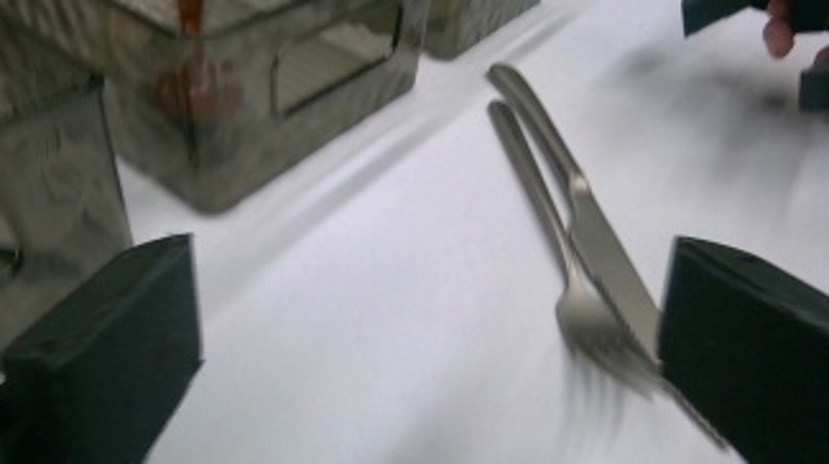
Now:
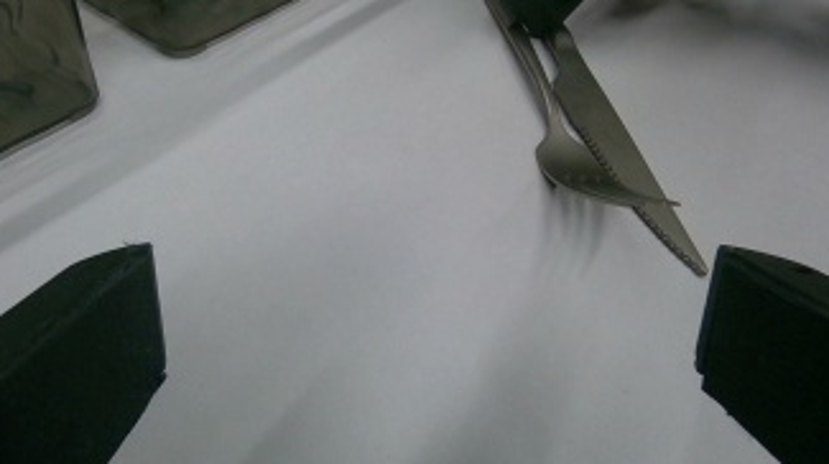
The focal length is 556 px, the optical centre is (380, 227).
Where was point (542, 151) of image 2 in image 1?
[562, 311]
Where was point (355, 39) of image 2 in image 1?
[378, 187]
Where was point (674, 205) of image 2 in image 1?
hidden
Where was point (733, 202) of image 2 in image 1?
hidden
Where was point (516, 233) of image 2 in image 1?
[539, 404]
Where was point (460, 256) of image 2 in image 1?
[485, 433]
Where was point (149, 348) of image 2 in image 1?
on the gripper
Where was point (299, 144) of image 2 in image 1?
[327, 309]
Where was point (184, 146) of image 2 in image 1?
[218, 315]
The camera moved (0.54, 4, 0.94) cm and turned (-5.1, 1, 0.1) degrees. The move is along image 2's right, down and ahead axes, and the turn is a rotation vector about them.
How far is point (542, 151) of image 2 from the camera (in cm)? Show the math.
Same point in image 1: (562, 311)
Lens distortion: small
Without the rotation = (562, 311) rotated by (5.1, -1, -0.1) degrees = (550, 260)
Disparity in y = 260 − 151 = 109 px
Pixels from centre = 260 − 227 = 33 px
Depth = (focal length × move down − pixels from centre × move ahead) / disparity = (556 × 4 − 33 × 0.94) / 109 = (2224 − 31.02) / 109 = 2192.98 / 109 = 20.1 cm
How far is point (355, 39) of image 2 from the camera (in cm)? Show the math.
Same point in image 1: (378, 187)
Lens distortion: small
Without the rotation = (378, 187) rotated by (5.1, -1, -0.1) degrees = (368, 137)
Disparity in y = 137 − 39 = 98 px
Pixels from centre = 137 − 227 = -90 px
Depth = (focal length × move down − pixels from centre × move ahead) / disparity = (556 × 4 − (-90) × 0.94) / 98 = (2224 − (-84.6)) / 98 = 2308.6 / 98 = 23.6 cm
